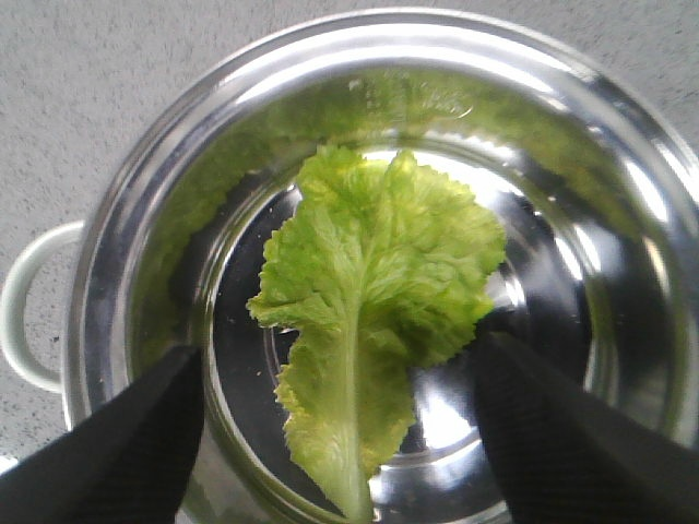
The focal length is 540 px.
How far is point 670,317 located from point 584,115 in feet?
0.27

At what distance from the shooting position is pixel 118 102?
1.305 ft

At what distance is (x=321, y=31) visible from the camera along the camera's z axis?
240mm

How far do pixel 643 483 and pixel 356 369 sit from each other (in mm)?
180

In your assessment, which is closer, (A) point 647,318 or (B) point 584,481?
(B) point 584,481

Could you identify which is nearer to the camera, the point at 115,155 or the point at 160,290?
the point at 160,290

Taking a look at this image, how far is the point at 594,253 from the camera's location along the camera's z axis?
232mm

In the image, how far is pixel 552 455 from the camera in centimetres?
8.4

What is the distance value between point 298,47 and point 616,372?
18.6 cm

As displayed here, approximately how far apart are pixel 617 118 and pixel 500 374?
0.492ft

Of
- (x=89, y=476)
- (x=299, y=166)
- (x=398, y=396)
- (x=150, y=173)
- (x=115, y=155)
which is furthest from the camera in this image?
(x=115, y=155)

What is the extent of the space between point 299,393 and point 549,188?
0.478ft

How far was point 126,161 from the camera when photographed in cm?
22.7

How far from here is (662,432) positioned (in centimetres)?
20.3

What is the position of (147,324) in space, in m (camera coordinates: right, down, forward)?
(-0.077, 0.035, 0.223)

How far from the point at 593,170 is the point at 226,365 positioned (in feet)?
0.62

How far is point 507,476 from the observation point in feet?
0.35

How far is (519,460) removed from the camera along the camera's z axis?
0.10 meters

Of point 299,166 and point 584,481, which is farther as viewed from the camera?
point 299,166

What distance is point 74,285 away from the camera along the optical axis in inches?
8.30

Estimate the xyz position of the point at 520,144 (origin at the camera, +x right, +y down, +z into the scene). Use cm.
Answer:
(8.2, -4.2, 24.3)

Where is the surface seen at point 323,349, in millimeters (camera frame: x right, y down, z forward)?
(-6, 51, 248)

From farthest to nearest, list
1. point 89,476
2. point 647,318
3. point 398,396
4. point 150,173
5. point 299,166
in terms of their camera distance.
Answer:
1. point 299,166
2. point 398,396
3. point 150,173
4. point 647,318
5. point 89,476
